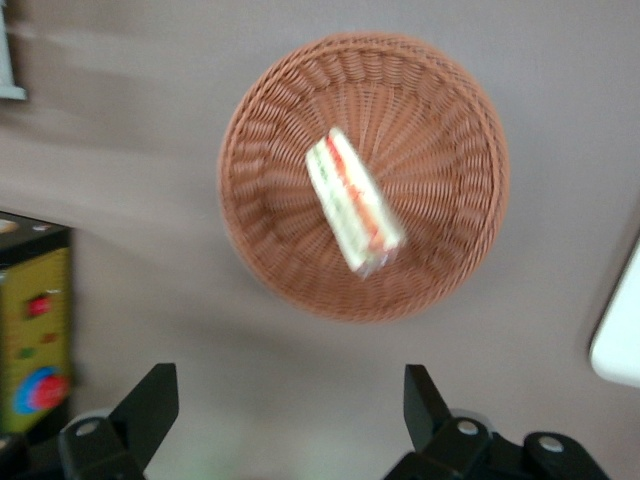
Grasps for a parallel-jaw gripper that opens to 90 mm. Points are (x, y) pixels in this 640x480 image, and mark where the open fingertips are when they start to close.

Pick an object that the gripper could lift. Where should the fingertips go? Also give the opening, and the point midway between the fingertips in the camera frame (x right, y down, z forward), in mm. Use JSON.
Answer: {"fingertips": [[331, 252], [397, 200]], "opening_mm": 78, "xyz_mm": [38, -17, 356]}

